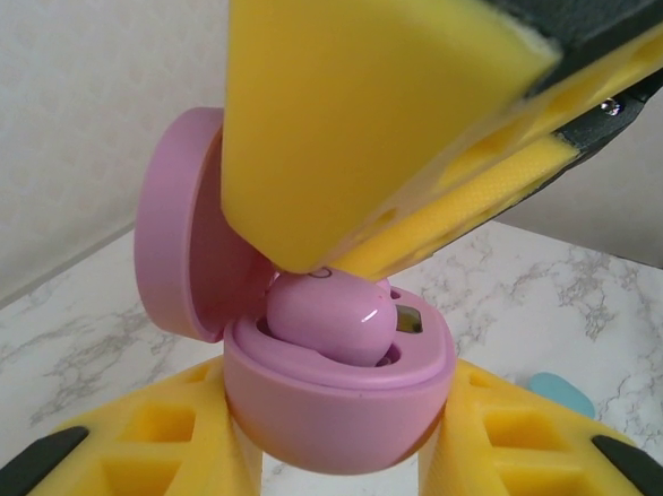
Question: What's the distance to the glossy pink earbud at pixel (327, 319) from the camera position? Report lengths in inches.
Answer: That's 2.5 inches.

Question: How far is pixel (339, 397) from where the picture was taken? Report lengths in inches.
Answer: That's 2.3 inches.

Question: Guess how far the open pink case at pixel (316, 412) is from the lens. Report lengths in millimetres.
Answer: About 59 millimetres from the camera.

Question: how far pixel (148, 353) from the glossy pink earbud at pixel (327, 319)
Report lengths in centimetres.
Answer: About 45.5 centimetres, straight-line.

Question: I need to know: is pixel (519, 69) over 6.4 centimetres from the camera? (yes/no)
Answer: No.

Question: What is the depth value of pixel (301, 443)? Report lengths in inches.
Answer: 2.4 inches.

